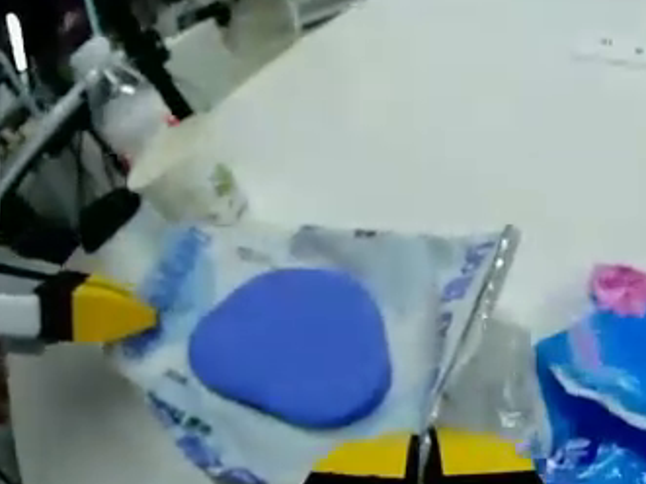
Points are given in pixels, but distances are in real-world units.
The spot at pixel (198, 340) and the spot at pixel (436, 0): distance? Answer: 54.4 centimeters
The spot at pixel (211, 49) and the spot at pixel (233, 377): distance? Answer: 171.6 centimeters
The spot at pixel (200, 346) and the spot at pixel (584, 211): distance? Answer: 20.2 centimeters
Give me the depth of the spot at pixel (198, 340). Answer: 19.9 centimeters
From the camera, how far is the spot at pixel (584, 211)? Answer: 17.2 centimeters
